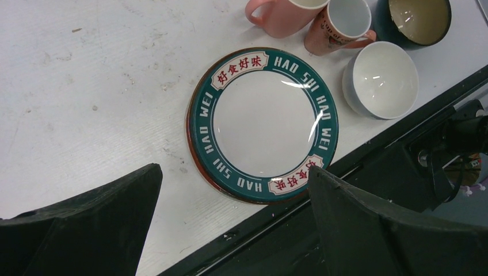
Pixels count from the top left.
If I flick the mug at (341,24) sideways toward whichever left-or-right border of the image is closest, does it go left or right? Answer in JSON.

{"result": "right"}

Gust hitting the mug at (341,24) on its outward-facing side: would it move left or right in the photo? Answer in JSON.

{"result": "left"}

